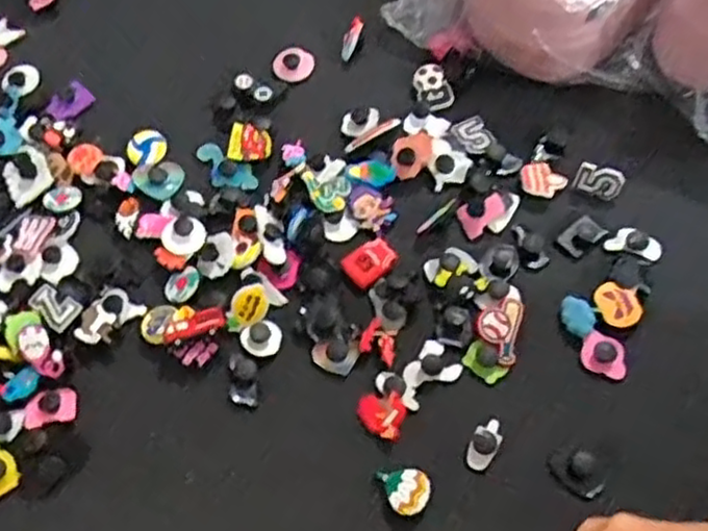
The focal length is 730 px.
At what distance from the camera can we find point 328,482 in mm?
368

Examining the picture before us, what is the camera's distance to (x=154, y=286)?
41.5 cm

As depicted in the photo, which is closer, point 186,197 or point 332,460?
point 332,460

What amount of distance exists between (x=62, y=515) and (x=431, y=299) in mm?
218

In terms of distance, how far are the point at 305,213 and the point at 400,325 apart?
84 millimetres

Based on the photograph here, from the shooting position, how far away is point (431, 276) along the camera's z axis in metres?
0.408

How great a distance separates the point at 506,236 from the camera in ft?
1.390

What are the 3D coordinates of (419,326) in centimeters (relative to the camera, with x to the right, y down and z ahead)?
(3.5, 3.3, 39.8)

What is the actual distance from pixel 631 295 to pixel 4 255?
0.352 meters

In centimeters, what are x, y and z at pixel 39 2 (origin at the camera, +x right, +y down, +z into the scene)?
(-22.2, -18.5, 51.3)

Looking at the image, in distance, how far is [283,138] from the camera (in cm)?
45.8

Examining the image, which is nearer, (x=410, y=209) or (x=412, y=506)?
(x=412, y=506)

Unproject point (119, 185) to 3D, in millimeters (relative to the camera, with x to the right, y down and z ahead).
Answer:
(-141, -48, 439)

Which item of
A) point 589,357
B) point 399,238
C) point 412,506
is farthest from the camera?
point 399,238

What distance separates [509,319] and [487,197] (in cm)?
7.5

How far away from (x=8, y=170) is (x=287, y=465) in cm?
25.5

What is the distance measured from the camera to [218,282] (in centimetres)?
41.2

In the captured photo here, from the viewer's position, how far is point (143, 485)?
0.364m

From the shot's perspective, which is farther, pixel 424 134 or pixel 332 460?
pixel 424 134

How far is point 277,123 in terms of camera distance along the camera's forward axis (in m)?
0.464

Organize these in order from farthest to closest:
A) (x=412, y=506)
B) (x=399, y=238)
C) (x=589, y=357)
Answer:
1. (x=399, y=238)
2. (x=589, y=357)
3. (x=412, y=506)

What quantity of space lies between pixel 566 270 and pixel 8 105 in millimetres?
370

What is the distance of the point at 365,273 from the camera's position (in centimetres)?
41.1
